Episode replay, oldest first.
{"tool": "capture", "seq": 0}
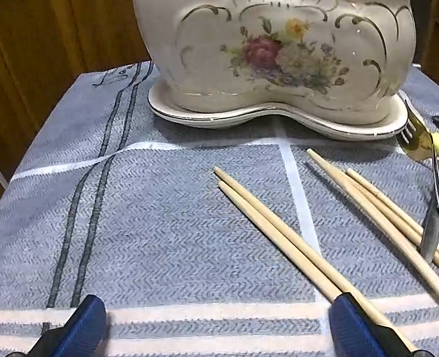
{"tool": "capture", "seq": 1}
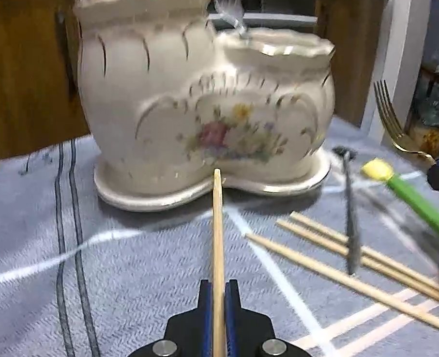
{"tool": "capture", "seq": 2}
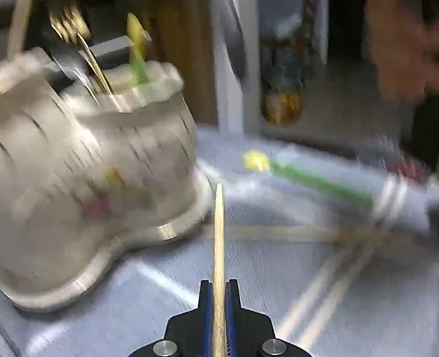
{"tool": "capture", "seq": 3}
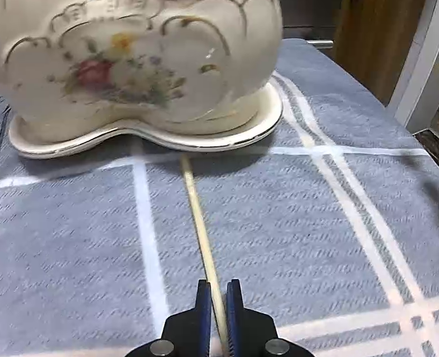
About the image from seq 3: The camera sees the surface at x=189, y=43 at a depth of 12 cm.
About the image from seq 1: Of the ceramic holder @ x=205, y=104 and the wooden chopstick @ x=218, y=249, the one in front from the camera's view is the wooden chopstick.
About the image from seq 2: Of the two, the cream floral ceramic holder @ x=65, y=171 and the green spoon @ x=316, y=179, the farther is the green spoon.
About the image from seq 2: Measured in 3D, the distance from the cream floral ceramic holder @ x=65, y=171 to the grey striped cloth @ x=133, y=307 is 10 cm.
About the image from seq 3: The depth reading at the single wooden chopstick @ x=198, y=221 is 15 cm.
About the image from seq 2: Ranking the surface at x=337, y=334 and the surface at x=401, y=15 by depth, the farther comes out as the surface at x=337, y=334.
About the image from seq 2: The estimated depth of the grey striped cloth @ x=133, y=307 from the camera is 17 cm.
